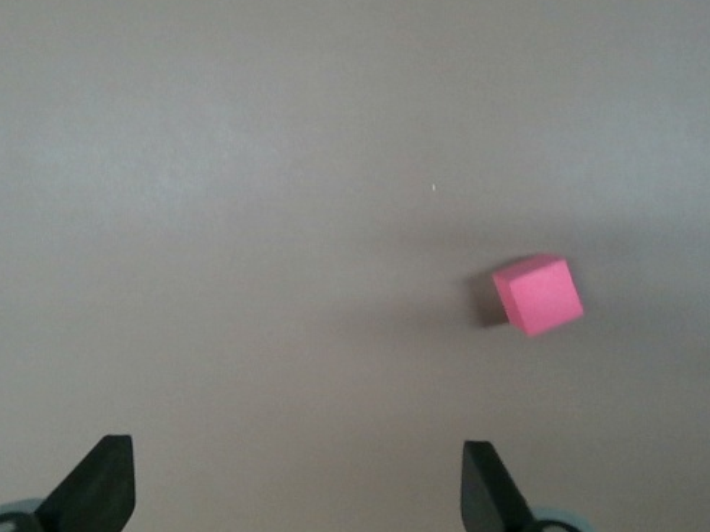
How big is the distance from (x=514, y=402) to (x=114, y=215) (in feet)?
1.600

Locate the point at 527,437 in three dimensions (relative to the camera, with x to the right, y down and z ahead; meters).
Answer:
(0.194, 0.194, 0.639)

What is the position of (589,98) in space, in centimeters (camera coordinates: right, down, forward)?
(24.7, -17.7, 59.5)

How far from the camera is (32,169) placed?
586mm

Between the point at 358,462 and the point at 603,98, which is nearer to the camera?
the point at 603,98

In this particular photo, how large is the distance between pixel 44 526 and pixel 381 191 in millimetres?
516

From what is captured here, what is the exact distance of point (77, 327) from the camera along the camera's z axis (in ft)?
1.998

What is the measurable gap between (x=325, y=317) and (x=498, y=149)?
0.260 m

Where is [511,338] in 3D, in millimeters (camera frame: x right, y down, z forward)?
(172, 80, 625)

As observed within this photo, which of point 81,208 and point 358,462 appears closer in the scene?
point 81,208

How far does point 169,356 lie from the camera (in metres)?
0.616

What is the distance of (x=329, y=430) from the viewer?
632mm

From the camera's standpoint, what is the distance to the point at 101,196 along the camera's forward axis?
1.944 ft

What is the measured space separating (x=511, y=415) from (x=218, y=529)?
36.1 centimetres

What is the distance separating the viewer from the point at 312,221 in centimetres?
60.3

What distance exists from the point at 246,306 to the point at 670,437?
0.501 metres

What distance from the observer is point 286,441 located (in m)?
0.632

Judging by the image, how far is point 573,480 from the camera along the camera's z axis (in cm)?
64.7

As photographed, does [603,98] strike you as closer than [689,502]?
Yes

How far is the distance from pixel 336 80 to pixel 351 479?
1.453 ft

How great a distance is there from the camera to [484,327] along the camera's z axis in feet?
2.042
